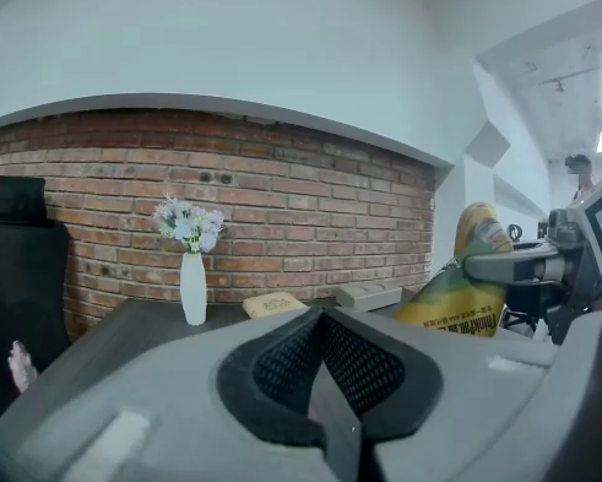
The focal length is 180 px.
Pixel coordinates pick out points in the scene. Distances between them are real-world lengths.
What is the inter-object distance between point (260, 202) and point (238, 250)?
0.616 feet

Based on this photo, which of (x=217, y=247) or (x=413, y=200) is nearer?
(x=217, y=247)

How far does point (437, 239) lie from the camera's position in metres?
0.894

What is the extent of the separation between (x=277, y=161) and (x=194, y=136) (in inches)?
12.49

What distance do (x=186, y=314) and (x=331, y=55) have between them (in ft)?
3.288

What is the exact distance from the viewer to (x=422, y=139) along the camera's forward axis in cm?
63.8

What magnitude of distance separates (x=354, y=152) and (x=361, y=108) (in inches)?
7.94

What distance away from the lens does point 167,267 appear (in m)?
0.593

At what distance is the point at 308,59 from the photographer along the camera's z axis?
1.528ft

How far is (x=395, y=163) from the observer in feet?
2.576

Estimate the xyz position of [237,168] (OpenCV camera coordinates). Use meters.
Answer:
(-0.230, -0.251, 0.611)

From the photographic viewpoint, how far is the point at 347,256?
0.771 metres

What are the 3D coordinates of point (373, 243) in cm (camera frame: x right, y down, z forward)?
(32.7, 1.5, 80.0)

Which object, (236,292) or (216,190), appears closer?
(216,190)

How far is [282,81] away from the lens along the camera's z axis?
46.5 centimetres

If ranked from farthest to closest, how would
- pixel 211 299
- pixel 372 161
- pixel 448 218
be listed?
pixel 448 218
pixel 372 161
pixel 211 299

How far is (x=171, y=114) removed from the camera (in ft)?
1.676

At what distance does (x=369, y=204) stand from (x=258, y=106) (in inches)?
23.22

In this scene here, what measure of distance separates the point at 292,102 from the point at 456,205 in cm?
92.8

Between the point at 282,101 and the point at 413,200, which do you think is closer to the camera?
the point at 282,101

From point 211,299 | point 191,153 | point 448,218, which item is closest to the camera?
point 191,153

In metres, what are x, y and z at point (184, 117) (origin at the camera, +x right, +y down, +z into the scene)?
(-0.434, -0.430, 0.527)

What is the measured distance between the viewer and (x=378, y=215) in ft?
2.595
